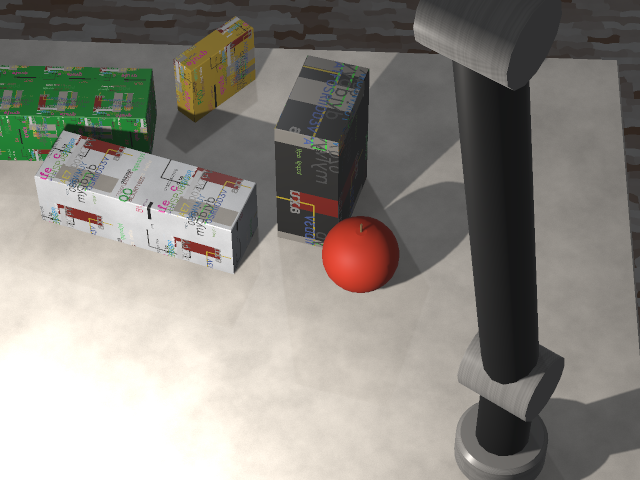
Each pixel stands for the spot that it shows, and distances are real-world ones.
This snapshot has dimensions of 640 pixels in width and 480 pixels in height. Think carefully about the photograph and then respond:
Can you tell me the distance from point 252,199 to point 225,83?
19.3 cm

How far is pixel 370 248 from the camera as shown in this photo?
1710 millimetres

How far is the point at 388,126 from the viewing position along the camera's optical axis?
6.240 ft

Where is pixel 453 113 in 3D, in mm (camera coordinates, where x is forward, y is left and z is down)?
(1914, -143, -135)

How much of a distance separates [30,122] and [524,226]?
0.70 metres

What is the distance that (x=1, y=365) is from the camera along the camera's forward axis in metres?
1.70

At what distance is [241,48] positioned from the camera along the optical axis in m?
1.89

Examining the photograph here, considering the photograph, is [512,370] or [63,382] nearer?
[512,370]

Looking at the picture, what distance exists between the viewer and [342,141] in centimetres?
168.6

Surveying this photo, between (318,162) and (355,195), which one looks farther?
(355,195)

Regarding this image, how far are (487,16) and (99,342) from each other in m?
0.75

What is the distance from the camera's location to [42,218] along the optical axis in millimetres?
1817

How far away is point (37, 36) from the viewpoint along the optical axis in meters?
3.05

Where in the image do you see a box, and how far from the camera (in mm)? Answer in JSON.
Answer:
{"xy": [321, 149], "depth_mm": 1683}

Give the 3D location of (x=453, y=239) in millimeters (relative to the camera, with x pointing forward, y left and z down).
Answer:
(1802, -134, -1)

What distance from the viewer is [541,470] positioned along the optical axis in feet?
5.32

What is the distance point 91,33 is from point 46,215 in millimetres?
1295

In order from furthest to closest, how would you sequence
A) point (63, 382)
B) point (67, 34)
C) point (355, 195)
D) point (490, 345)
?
point (67, 34)
point (355, 195)
point (63, 382)
point (490, 345)
